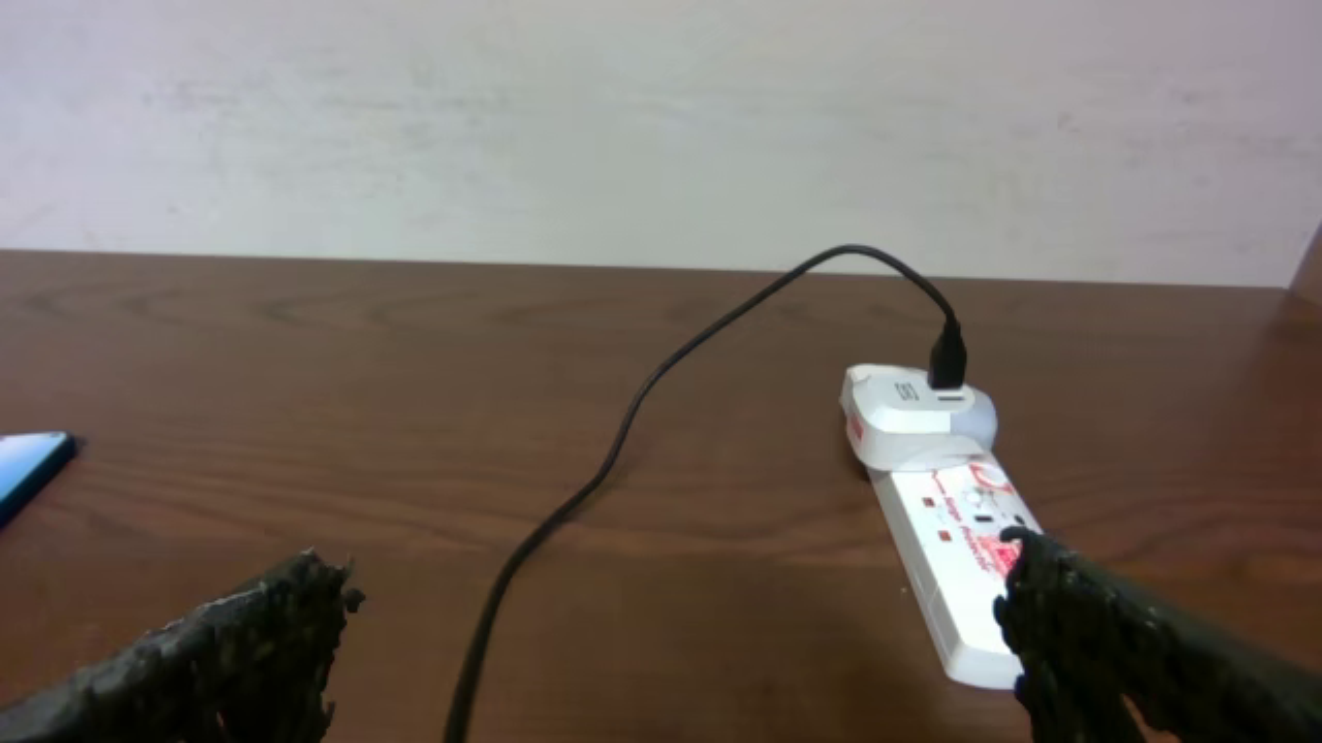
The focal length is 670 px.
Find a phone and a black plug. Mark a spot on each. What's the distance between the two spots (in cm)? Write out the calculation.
Phone: at (34, 453), depth ≈ 36.5 cm
Black plug: at (947, 364), depth ≈ 34.1 cm
Difference in the image plane ≈ 49.3 cm
Depth difference = 36.5 - 34.1 = 2.4 cm
Total distance = sqrt(difference in the image plane^2 + depth difference^2) = sqrt(49.3^2 + 2.4^2) = 49.4 cm
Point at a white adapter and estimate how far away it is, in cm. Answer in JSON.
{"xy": [920, 430], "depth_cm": 33.1}
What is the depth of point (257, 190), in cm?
59.9
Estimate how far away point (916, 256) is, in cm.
61.6
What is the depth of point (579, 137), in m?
0.569
